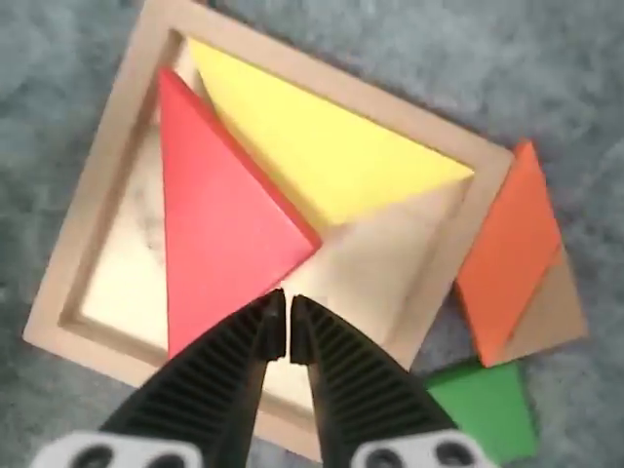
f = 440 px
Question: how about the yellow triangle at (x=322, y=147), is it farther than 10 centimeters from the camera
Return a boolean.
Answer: true

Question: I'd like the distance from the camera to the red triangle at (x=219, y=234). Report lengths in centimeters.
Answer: 13.5 centimeters

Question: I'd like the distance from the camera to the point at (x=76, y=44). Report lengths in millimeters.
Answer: 146 millimeters

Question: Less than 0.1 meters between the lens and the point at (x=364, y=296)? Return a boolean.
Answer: false

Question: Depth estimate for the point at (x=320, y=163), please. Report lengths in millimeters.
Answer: 138 millimeters

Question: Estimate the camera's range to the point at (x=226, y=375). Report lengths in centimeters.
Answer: 9.5 centimeters

